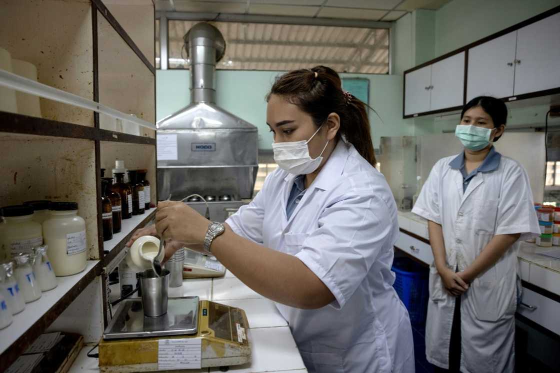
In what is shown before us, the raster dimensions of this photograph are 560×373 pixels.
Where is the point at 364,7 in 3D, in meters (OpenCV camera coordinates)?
(0.83, -1.75, 3.41)

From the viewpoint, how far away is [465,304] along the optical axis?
193 cm

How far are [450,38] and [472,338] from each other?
274cm

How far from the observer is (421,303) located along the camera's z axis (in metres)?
2.76

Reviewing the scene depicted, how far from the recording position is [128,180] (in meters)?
1.56

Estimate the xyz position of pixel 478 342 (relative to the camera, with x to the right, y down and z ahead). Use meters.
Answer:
(1.06, 0.83, 1.87)

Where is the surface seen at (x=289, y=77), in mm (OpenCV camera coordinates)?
(31, -365, 1164)

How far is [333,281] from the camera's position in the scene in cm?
90

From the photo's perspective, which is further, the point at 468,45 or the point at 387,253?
the point at 468,45

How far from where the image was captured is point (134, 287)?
1434mm

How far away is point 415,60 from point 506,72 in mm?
1333

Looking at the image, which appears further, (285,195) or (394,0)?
(394,0)

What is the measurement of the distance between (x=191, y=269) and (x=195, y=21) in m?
2.88

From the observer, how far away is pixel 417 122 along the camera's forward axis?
3752mm

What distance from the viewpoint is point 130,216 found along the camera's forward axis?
1559 mm

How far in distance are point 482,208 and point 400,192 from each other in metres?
1.51

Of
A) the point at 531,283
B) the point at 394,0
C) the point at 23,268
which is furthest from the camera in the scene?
the point at 394,0

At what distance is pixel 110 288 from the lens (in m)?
1.41

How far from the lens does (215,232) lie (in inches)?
38.0

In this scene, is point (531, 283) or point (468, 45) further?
point (468, 45)

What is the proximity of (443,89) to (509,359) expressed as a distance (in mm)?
2078

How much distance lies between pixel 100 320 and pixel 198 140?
226 cm

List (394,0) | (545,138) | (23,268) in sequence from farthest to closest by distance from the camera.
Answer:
(394,0) → (545,138) → (23,268)
